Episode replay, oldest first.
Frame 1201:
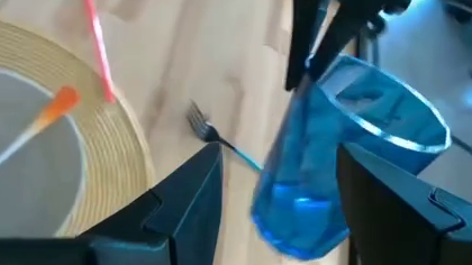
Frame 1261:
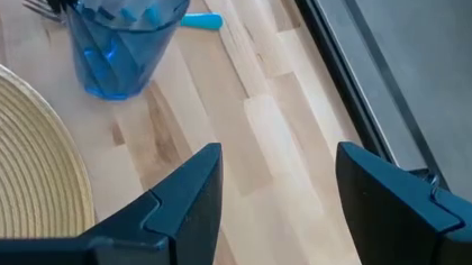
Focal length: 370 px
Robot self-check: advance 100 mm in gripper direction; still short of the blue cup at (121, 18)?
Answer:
Yes
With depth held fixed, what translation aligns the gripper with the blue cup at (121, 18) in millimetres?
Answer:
left by 107; up by 18
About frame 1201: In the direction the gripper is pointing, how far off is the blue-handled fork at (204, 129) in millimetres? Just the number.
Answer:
335
